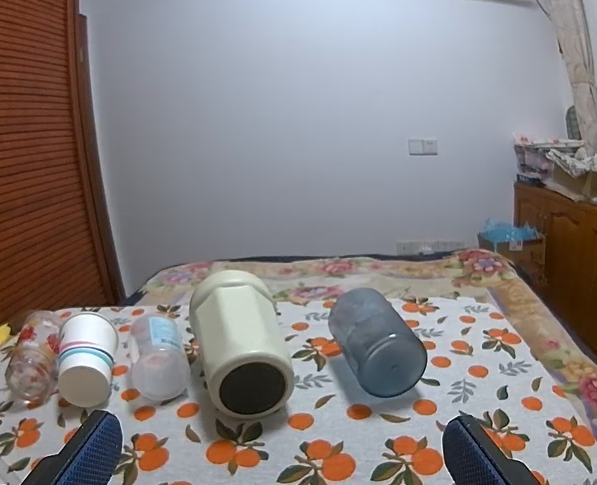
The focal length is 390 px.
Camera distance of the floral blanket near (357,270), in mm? 1435 mm.
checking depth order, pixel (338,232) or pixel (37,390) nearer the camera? Pixel (37,390).
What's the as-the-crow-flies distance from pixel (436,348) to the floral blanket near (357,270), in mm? 1054 mm.
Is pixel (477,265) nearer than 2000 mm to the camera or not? Yes.
